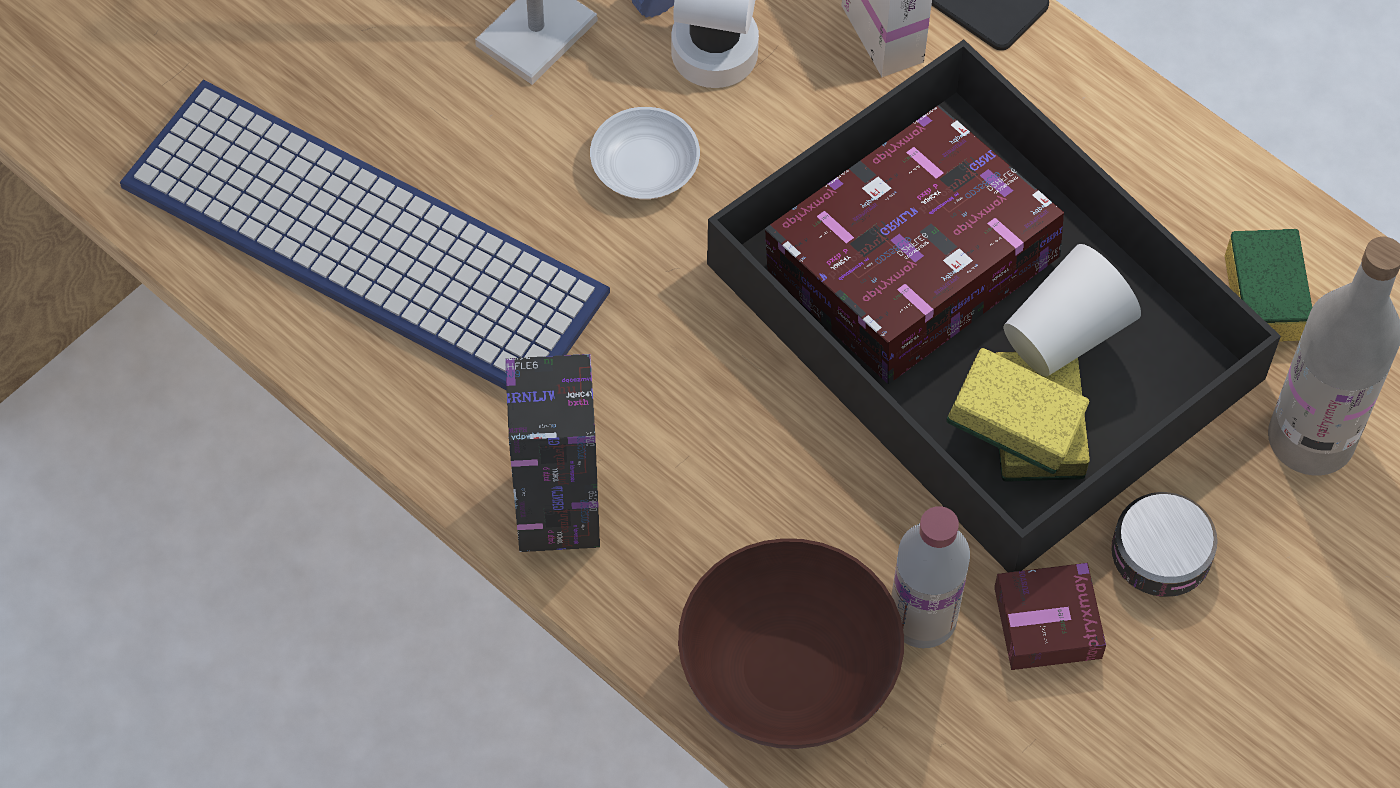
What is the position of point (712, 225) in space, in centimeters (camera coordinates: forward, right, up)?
(261.4, 1.1, 14.6)

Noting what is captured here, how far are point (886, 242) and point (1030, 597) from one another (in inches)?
13.31

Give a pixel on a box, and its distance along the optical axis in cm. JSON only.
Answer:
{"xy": [1049, 616], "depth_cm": 248.4}

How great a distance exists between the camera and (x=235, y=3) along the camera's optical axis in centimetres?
281.2

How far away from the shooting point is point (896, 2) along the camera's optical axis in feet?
8.797

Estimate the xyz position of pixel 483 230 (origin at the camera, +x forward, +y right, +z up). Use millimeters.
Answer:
(2674, -192, 145)

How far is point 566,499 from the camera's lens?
8.069 ft

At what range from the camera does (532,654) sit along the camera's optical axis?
343.7cm

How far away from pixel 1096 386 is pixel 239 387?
1.328 m

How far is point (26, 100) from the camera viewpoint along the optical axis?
2.756 meters

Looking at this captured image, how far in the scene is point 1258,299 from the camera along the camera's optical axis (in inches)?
103.17

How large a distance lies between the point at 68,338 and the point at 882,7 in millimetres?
1327

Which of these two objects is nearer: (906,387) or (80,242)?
(906,387)

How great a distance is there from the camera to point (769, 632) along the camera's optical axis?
2.501 meters

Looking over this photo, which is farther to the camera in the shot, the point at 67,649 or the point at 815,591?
the point at 67,649

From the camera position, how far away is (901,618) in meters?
2.471

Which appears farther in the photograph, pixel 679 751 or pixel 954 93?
pixel 679 751

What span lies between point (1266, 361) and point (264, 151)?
0.907 meters
